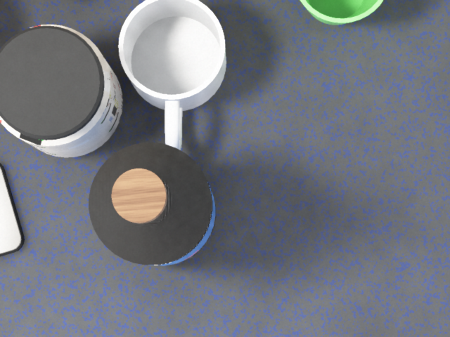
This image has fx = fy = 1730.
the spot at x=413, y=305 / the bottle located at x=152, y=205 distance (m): 0.35
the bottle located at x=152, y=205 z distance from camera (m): 0.95
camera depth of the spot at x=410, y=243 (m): 1.25
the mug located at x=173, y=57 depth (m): 1.26
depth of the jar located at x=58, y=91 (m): 1.12
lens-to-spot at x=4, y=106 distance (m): 1.12
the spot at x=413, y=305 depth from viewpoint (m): 1.25
